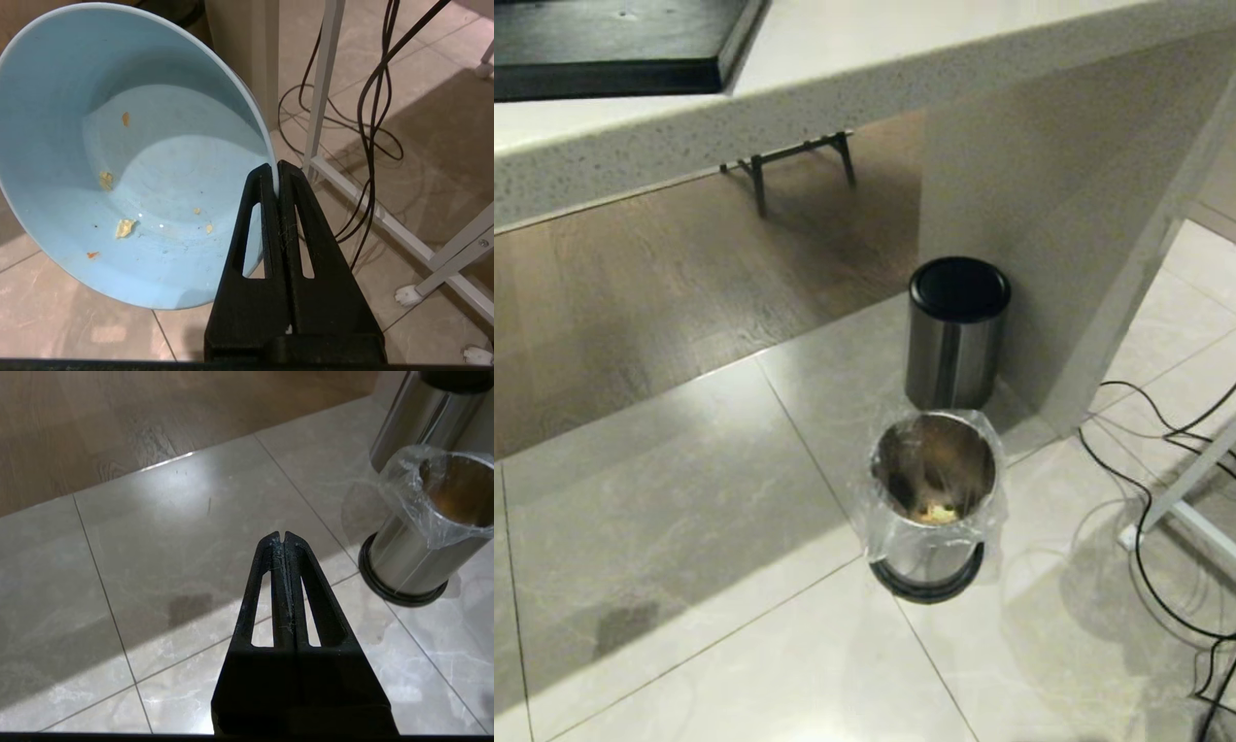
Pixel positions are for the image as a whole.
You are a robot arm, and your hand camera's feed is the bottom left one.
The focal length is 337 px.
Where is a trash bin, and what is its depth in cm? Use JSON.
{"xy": [438, 530], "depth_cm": 57.1}
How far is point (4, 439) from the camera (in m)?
1.124
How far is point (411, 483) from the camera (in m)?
0.621
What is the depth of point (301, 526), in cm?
94.7
